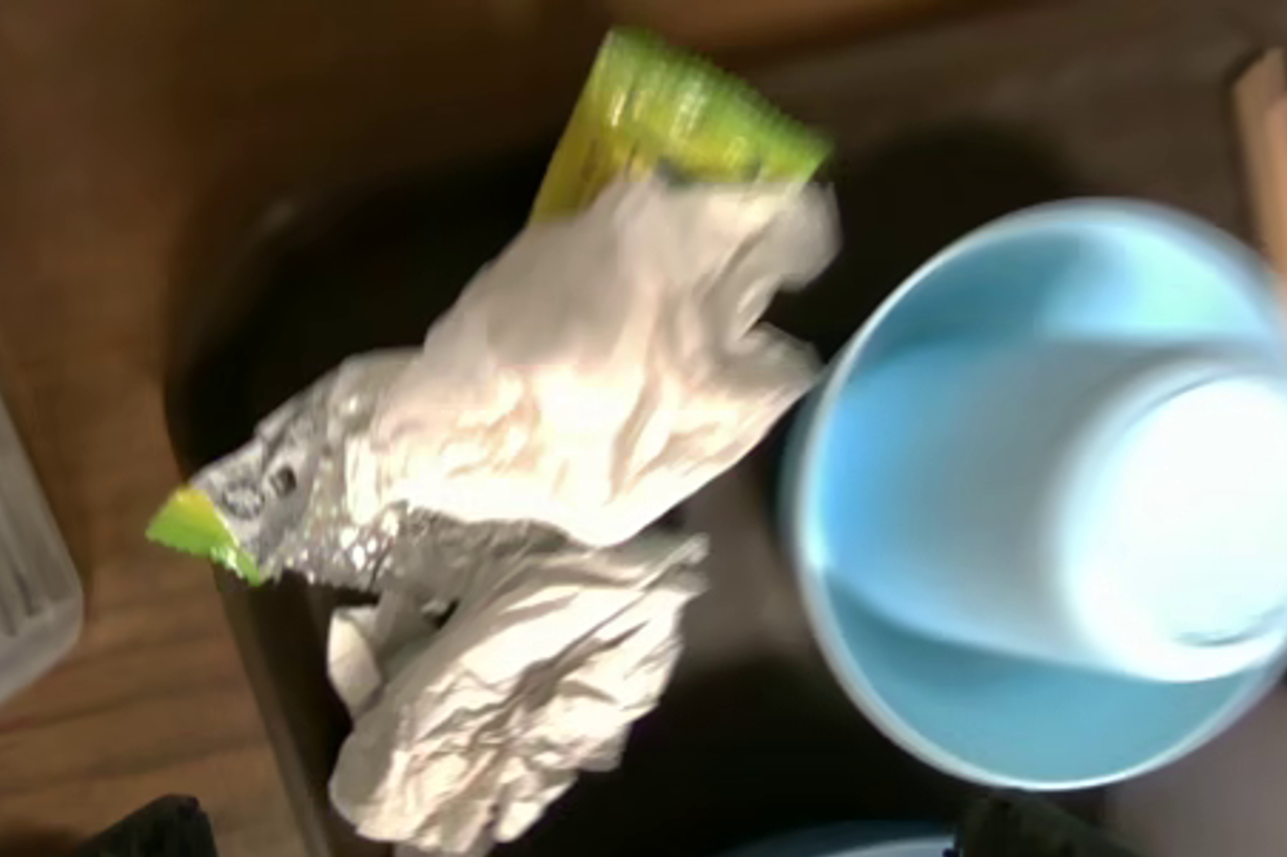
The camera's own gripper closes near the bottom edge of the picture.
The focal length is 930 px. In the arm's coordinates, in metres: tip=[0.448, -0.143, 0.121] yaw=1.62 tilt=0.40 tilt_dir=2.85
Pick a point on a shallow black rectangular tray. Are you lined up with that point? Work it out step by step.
Shallow black rectangular tray: pixel (1006, 112)
Going straight down, the gripper lands at: (514, 641)
Offset right in the image ≈ 0.122 m
Offset up in the image ≈ 0.123 m
Image right, in the arm's axes = (cos(yaw), sin(yaw)) = (cos(1.62), sin(1.62)) = (-0.049, 0.999)
Image up, in the arm's axes = (-sin(yaw), cos(yaw)) = (-0.999, -0.049)
Move = offset right × image right + offset up × image up = 0.122 × (-0.049, 0.999) + 0.123 × (-0.999, -0.049) = (-0.129, 0.116) m
Goal = tip + move = (0.448, -0.143) + (-0.129, 0.116) = (0.319, -0.027) m
Length of the move = √((-0.129)² + 0.116²) = 0.173 m
Lined up (within 0.02 m)? 0.173 ≥ 0.02, so no
